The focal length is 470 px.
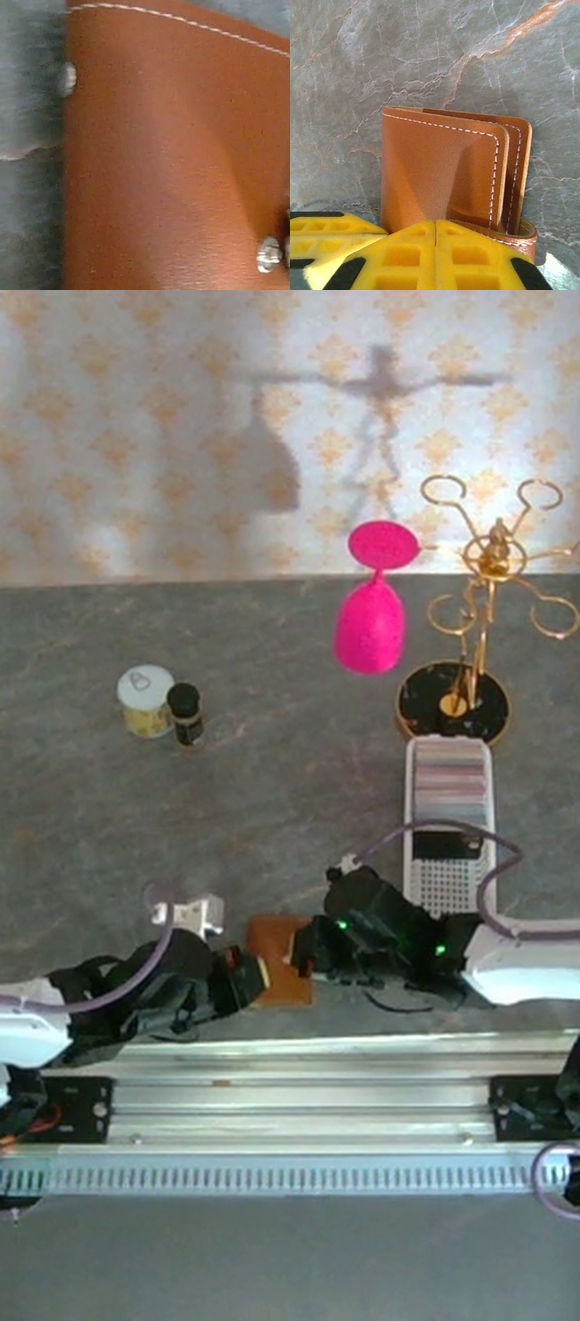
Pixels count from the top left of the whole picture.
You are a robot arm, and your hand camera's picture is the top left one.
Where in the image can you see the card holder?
(177, 183)

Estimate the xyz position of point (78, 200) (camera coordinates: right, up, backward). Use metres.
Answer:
(-0.011, -0.010, -0.084)

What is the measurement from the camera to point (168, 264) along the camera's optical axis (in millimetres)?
90

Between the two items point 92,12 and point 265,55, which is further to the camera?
point 265,55

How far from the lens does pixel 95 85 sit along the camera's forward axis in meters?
0.08

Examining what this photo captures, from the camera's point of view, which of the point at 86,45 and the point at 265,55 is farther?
the point at 265,55

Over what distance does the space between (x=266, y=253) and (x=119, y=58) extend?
57 millimetres

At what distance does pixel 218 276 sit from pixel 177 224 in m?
0.02

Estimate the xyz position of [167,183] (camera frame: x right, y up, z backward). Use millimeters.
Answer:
(4, -7, -90)

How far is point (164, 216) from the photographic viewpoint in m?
0.09

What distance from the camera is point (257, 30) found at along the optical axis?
10.4 cm

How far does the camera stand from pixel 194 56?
94mm

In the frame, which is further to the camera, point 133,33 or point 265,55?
point 265,55

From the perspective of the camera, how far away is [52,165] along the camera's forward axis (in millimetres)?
97

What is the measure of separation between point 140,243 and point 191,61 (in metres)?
0.04

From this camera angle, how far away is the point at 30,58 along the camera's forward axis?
0.315 ft

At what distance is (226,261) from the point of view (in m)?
0.10
